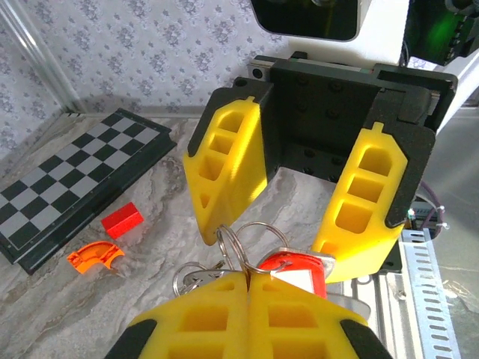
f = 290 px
For the red block located at 123,220 to get to the red-tagged key, it must be dragged across the image to the right.
Pushing the red-tagged key to the red block located at 123,220 moves it, in depth from the camera, farther
